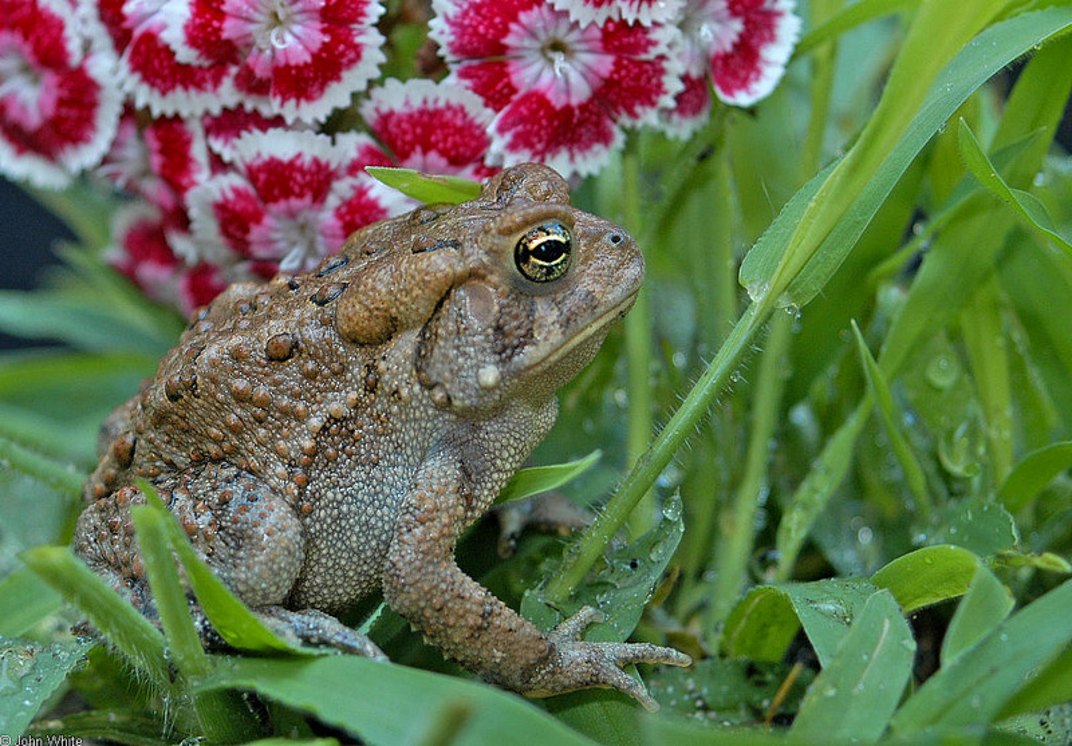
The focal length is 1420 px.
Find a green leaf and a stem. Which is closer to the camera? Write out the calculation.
Green leaf: at (394, 701), depth ~ 13.4 cm
Stem: at (638, 351), depth ~ 19.2 cm
Compare the depths: 13.4 < 19.2
Closer to the camera: green leaf
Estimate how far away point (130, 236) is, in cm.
23.5
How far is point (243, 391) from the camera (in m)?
0.164
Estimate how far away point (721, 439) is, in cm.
20.1
